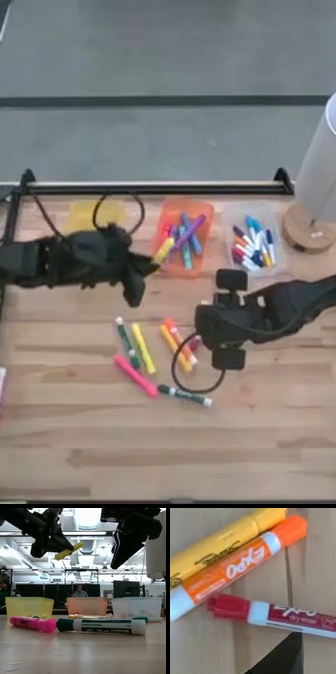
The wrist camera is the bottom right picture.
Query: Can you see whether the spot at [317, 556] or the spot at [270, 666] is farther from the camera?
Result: spot at [317, 556]
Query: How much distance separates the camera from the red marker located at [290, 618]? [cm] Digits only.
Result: 21.5
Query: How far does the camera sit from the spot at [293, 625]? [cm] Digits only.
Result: 21.7
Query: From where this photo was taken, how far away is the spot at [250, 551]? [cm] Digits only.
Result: 21.6
